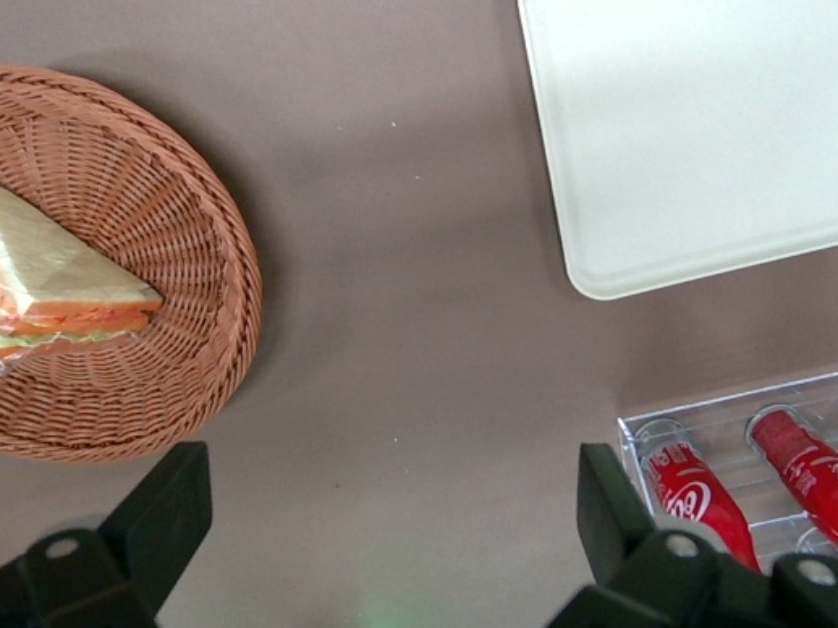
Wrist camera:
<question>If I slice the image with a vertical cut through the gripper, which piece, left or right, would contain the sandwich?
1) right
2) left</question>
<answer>2) left</answer>
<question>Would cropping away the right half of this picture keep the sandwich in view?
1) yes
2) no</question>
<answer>1) yes</answer>
